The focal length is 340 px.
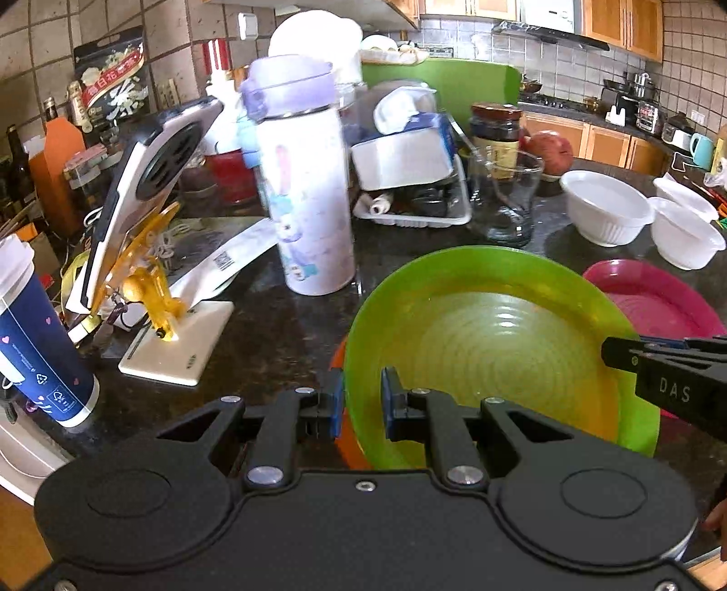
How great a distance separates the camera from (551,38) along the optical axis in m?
1.875

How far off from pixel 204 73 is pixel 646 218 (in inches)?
35.16

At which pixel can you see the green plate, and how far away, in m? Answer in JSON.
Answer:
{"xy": [495, 337], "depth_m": 0.193}

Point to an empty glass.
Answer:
(505, 200)

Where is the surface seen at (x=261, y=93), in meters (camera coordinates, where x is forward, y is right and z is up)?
(0.188, -0.070, 0.134)

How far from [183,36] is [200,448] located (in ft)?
2.859

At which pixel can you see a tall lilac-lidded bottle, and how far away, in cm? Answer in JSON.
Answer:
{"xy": [309, 191], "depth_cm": 24.0}

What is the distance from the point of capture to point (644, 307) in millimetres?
253

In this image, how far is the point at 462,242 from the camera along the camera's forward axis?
0.349 meters

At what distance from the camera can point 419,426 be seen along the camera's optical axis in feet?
0.319

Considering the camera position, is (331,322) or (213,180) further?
(213,180)

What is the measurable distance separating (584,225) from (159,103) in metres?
0.932

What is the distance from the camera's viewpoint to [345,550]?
42 mm

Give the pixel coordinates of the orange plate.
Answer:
(346,437)

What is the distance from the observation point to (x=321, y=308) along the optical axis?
0.938ft

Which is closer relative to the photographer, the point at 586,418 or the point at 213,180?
the point at 586,418

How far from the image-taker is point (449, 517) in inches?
1.92

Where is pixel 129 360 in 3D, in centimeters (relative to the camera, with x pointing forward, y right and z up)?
(24.0, -20.8, -5.6)

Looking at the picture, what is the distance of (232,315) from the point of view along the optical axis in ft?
0.933

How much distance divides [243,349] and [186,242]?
0.190 m

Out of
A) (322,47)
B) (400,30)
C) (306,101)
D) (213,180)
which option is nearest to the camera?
(306,101)
